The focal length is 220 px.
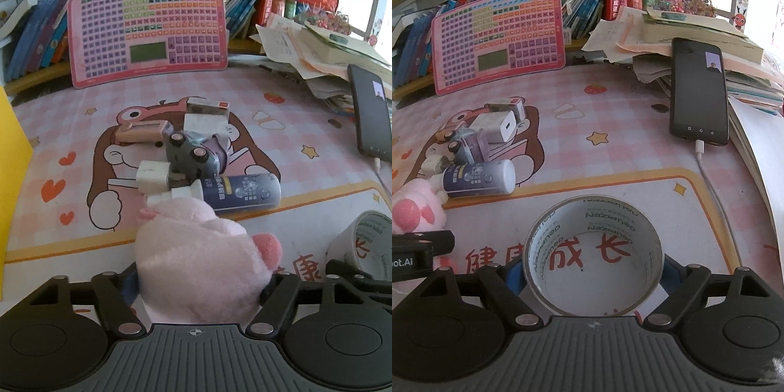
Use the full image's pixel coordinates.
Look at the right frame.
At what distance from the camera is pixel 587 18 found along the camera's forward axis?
417mm

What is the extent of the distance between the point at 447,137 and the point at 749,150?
351 millimetres

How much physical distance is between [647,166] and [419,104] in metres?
0.541

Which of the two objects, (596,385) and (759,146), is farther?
(759,146)

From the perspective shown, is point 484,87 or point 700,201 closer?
point 700,201

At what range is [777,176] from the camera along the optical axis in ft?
0.612

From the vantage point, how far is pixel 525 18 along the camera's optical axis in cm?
35.4

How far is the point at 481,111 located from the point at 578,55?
25.6 cm

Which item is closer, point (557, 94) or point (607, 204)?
point (607, 204)

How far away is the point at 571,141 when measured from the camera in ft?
0.844

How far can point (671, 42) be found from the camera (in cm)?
25.0

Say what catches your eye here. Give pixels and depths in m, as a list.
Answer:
- black phone (698, 90): 0.235 m

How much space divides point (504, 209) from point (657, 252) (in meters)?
0.145

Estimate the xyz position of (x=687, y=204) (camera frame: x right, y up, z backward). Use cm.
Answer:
(9.3, -0.7, -19.6)

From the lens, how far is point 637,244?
0.144 metres

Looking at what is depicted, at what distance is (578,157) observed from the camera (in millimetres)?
241

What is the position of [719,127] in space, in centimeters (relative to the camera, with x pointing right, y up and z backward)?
(15.7, 8.3, -22.6)

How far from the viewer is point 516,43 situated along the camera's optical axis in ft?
1.250
